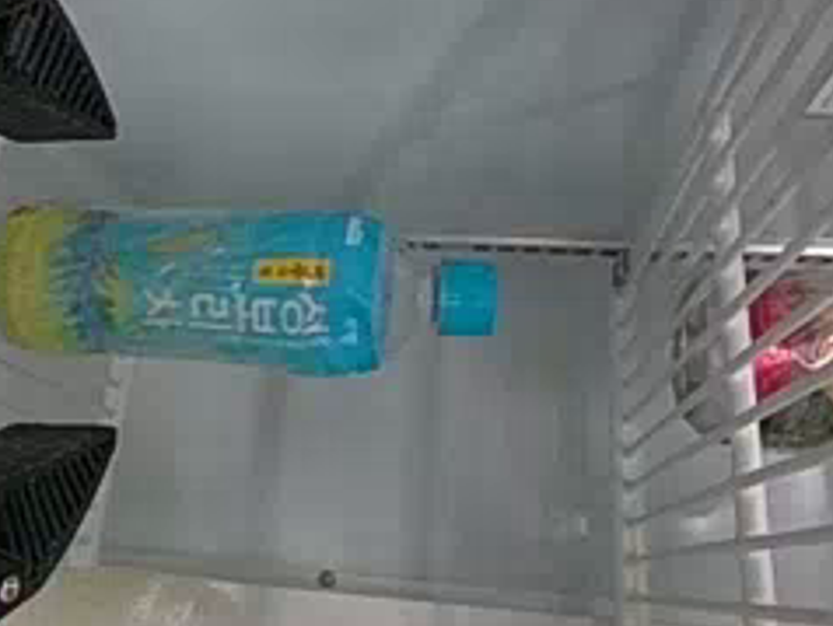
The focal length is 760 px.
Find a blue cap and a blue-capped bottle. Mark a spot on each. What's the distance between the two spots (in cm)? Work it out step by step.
Blue cap: at (467, 295), depth ≈ 28.7 cm
Blue-capped bottle: at (281, 288), depth ≈ 28.1 cm
Difference across the image ≈ 6.9 cm
Depth difference = 28.7 - 28.1 = 0.6 cm
Straight-line distance = sqrt(difference across the image^2 + depth difference^2) = sqrt(6.9^2 + 0.6^2) = 6.9 cm
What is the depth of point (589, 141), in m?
0.33
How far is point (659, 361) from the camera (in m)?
0.35
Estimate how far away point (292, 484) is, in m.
0.43
